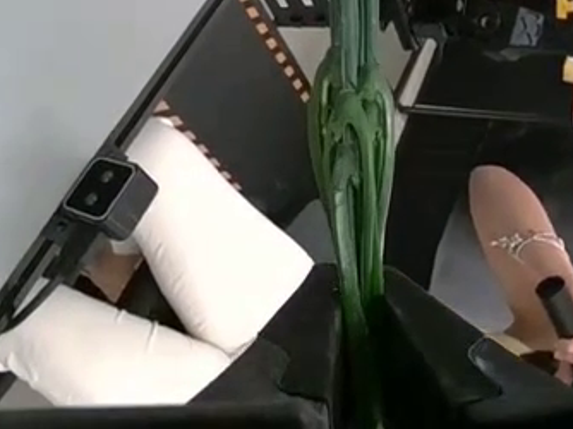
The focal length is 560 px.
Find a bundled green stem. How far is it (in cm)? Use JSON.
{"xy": [355, 251], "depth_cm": 9.6}
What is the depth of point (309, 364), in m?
0.067
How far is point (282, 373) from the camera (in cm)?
6.5
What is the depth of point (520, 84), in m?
2.297
